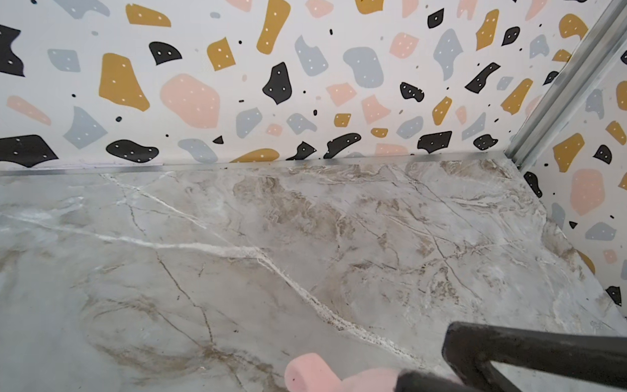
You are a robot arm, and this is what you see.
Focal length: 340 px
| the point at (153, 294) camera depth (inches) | 12 |
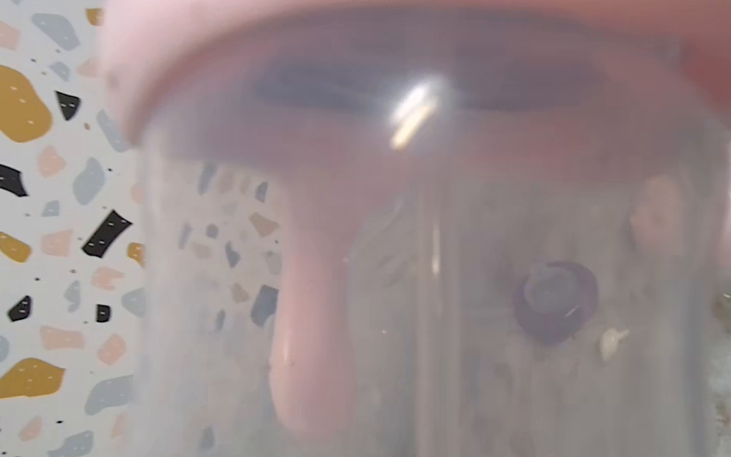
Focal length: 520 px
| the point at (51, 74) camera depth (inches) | 21 |
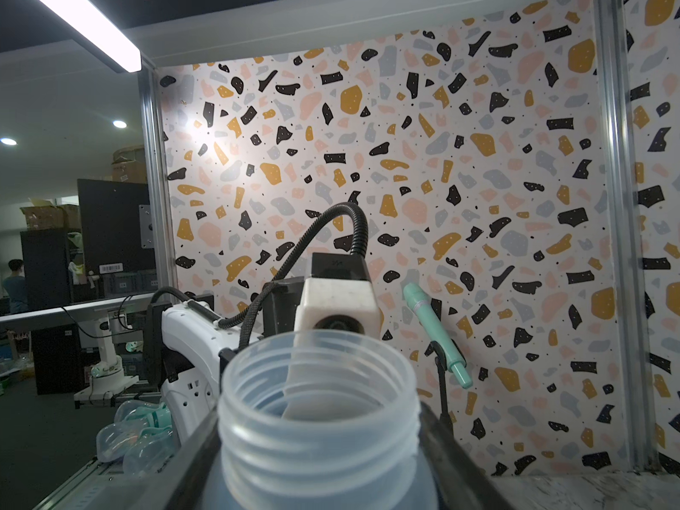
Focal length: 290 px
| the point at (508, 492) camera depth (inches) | 23 |
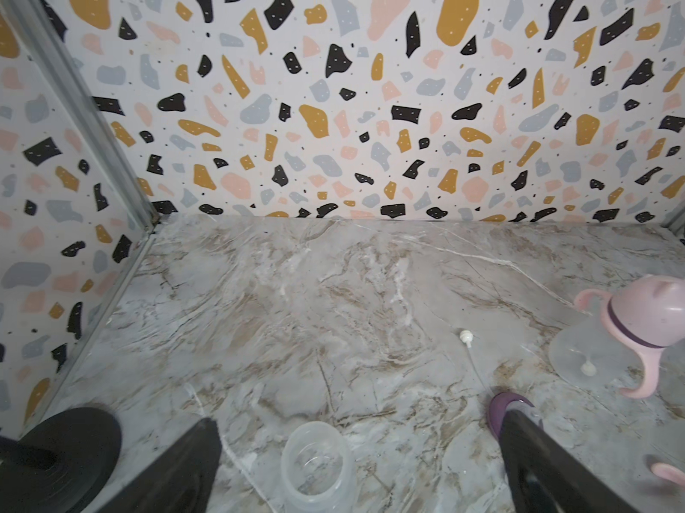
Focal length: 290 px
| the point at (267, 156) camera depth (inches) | 22 |
